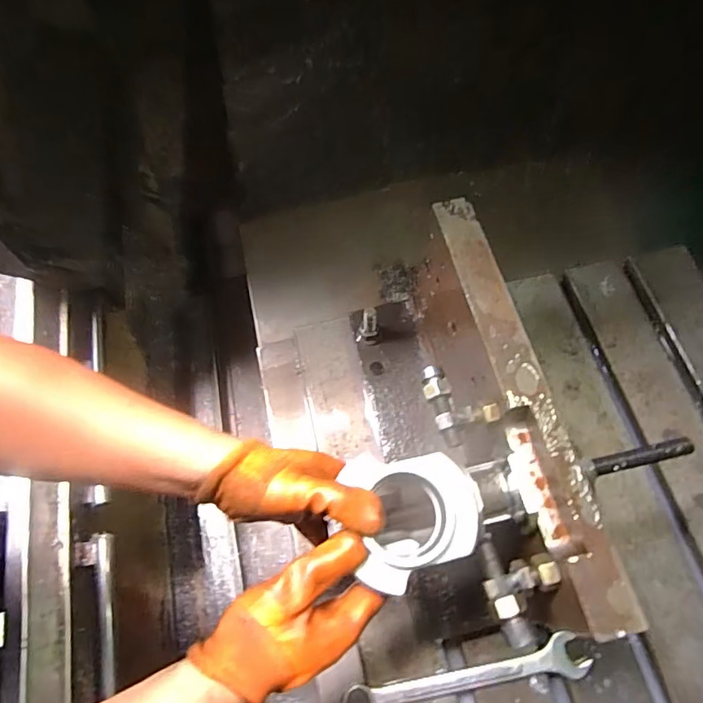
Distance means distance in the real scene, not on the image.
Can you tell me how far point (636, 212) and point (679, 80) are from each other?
1.025 feet

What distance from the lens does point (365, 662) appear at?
57.1cm

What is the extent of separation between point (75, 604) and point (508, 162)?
4.246 ft

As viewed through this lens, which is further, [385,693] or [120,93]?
[120,93]

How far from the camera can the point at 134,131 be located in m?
1.254

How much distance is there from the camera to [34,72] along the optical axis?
1106 millimetres

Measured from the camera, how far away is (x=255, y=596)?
36.2 cm

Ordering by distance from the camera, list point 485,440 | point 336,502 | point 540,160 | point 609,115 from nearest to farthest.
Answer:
point 336,502 → point 485,440 → point 609,115 → point 540,160

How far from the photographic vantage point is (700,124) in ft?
3.850

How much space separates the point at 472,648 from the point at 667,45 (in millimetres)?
1206

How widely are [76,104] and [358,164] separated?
0.680 metres

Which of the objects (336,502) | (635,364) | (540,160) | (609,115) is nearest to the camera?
(336,502)

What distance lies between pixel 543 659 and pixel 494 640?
5.1 cm

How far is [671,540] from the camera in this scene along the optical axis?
24.07 inches

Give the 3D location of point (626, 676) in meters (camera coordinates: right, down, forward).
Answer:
(0.294, 0.348, 0.561)

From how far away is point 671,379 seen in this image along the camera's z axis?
0.688 meters

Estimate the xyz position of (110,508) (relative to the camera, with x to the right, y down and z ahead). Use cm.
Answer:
(-51.4, 33.2, 108.7)

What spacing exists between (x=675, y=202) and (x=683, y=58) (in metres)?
0.340

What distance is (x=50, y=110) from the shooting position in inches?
45.56

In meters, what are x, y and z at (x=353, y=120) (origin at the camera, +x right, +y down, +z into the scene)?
(0.004, -0.540, 1.181)

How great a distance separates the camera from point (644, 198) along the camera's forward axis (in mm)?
1297

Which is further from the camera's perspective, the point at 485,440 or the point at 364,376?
the point at 364,376

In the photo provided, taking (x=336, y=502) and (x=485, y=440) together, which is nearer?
(x=336, y=502)
